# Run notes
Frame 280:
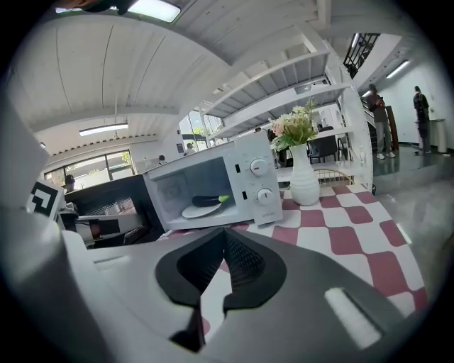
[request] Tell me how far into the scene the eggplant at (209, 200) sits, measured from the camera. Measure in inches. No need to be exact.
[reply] Roughly 15 inches from the viewpoint.
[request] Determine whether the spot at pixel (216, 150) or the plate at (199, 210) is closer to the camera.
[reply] The closer one is the spot at pixel (216, 150).
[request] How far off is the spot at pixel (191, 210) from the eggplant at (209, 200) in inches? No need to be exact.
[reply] It comes to 3 inches.
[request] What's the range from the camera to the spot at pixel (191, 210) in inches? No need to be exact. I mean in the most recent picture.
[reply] That's 15 inches.
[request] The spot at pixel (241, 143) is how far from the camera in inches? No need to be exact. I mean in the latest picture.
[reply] 10 inches or so.
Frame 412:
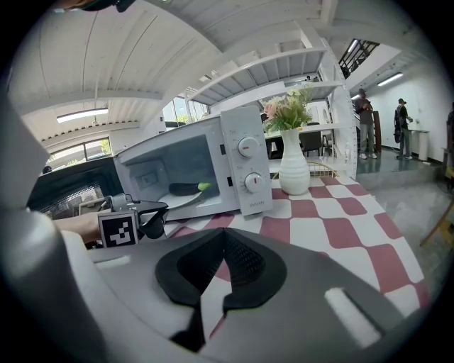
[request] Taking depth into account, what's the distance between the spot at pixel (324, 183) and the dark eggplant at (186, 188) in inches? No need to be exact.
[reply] That's roughly 19 inches.
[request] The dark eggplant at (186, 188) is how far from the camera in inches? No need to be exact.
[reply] Roughly 13 inches from the viewpoint.
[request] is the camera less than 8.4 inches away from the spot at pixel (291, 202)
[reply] No
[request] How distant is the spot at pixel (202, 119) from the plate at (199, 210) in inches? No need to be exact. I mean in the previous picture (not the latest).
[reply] 65 inches or so.
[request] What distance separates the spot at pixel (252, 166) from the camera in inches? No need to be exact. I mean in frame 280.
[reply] 9 inches, roughly.
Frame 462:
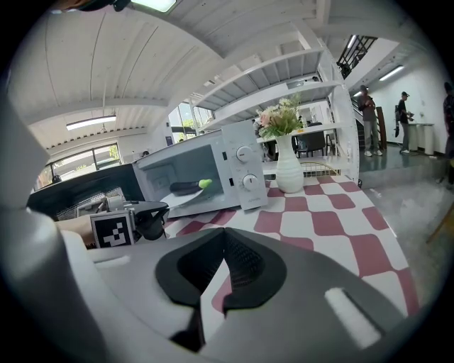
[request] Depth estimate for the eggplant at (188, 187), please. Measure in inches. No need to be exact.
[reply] 12 inches.
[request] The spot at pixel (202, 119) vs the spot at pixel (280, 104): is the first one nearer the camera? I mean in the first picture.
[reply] No
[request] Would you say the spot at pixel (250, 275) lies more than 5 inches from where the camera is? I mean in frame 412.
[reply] No
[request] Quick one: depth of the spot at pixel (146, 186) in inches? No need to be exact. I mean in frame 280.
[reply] About 13 inches from the camera.
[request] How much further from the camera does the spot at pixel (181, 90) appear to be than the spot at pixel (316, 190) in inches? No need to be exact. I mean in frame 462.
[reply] Looks like 69 inches.
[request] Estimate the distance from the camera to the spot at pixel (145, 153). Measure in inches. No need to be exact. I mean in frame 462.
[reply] It's 128 inches away.
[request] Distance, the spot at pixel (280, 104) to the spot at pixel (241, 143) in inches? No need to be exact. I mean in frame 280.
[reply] My estimate is 44 inches.
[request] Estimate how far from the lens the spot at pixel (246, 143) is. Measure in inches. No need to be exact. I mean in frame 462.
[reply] The depth is 10 inches.
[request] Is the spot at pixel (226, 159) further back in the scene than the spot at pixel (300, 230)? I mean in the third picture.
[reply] Yes
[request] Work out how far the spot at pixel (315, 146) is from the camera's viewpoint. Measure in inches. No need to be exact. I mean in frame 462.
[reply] Maybe 54 inches.
